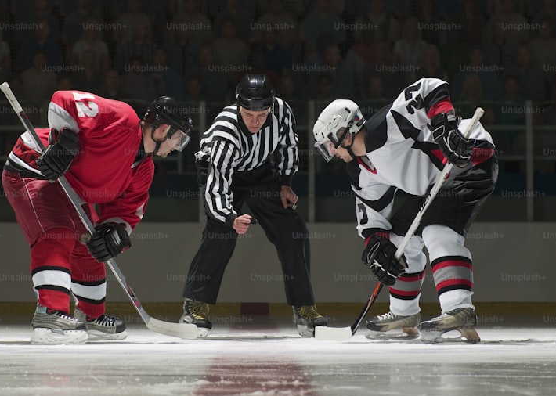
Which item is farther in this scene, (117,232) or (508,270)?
(508,270)

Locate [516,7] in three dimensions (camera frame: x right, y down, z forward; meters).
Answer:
(1.69, -1.35, 15.45)

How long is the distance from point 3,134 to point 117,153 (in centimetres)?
428

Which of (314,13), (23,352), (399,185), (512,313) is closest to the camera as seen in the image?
(23,352)

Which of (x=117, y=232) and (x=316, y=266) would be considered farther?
(x=316, y=266)

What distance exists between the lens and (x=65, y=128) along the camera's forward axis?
28.5 ft

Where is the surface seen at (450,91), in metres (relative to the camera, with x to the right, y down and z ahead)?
(1.12, -0.70, 14.19)

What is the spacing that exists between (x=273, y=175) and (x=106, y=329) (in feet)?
4.00

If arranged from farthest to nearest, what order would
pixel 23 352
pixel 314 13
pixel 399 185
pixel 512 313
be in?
1. pixel 314 13
2. pixel 512 313
3. pixel 399 185
4. pixel 23 352

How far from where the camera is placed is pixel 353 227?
1296 cm

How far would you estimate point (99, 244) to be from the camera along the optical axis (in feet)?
29.1

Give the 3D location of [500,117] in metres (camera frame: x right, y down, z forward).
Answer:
(1.34, -0.48, 13.15)

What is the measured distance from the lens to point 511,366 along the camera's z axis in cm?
661

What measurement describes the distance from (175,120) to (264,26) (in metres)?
6.33

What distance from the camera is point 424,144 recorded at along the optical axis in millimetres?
9055

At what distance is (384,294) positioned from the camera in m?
13.3

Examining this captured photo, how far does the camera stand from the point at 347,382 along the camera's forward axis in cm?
573

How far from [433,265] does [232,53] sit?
20.2 feet

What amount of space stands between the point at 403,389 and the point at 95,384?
0.81m

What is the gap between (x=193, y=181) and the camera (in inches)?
517

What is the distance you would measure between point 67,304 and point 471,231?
4.83 meters

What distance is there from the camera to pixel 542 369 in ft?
21.2

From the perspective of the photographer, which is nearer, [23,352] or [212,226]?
[23,352]
